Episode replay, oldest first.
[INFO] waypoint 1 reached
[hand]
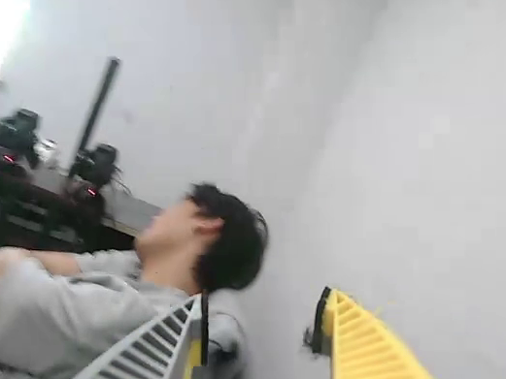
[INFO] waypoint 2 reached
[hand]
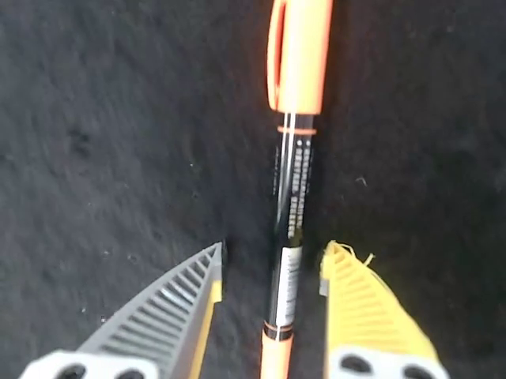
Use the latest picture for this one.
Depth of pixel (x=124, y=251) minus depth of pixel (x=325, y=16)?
0.03 m

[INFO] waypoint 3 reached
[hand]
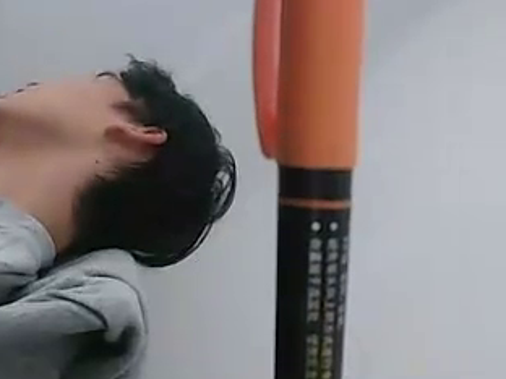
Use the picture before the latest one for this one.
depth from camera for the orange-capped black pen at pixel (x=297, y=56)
0.12 m

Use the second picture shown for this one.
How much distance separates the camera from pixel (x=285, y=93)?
0.12 m

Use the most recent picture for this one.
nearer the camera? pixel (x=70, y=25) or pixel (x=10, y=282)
pixel (x=10, y=282)

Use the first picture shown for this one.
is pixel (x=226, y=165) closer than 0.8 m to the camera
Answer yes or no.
no

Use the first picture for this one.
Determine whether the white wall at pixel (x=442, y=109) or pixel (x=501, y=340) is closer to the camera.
pixel (x=501, y=340)

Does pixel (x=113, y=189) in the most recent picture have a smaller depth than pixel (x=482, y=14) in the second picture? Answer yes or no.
no

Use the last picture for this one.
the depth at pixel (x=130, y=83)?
0.73 m

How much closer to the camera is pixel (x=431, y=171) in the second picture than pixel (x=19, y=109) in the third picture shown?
0.54 m

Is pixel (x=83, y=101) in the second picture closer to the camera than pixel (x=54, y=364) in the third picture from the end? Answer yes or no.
yes

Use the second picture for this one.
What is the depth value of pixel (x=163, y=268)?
0.15 m

